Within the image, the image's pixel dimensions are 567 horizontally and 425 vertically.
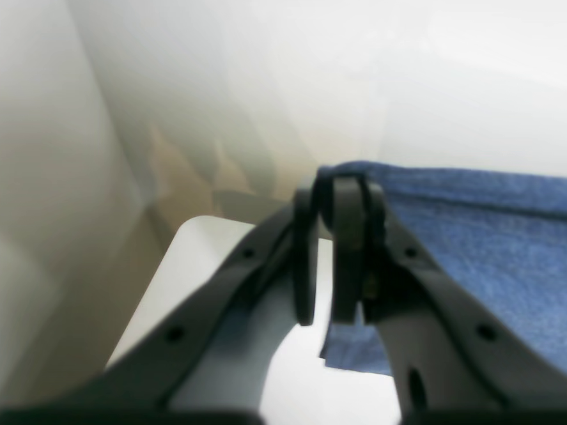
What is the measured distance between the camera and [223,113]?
676 mm

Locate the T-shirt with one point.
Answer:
[559, 286]

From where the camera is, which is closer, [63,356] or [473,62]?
[473,62]

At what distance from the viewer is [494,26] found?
438 mm

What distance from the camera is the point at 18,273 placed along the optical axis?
2.025 ft

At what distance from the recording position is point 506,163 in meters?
0.549

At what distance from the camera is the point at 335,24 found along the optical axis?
0.508m

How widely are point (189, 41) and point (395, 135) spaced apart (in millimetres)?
376

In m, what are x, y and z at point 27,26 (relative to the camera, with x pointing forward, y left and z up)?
(0.571, 0.372, 0.274)

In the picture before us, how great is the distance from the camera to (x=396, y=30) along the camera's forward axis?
0.484 meters

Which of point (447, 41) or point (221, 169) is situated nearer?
point (447, 41)

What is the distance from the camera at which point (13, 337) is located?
2.043 feet

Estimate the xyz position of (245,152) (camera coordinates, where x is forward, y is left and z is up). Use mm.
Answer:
(719, 73, 120)

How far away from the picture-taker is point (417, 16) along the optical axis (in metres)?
0.464

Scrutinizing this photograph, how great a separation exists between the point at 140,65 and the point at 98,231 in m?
0.337

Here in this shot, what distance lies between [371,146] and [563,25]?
318 millimetres

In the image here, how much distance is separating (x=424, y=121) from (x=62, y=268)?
2.290 feet
